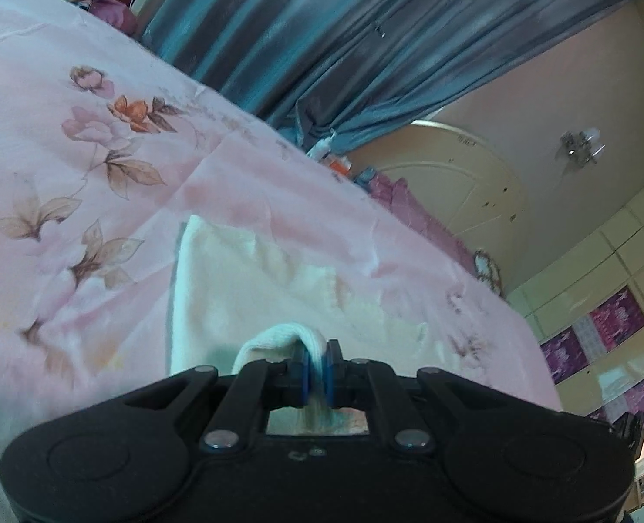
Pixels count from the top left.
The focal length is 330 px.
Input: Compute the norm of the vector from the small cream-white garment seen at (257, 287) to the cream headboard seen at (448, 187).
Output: 69.8 inches
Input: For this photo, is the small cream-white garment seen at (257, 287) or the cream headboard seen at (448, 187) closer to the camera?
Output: The small cream-white garment is closer.
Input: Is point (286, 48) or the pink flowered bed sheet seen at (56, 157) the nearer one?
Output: It looks like the pink flowered bed sheet seen at (56, 157) is nearer.
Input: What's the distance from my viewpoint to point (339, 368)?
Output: Maybe 4.3 inches.
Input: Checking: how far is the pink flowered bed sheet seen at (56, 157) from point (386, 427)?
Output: I'd say 9.7 inches.
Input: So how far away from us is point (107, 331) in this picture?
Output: I'd say 5.7 inches.
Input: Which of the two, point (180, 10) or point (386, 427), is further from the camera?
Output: I think point (180, 10).
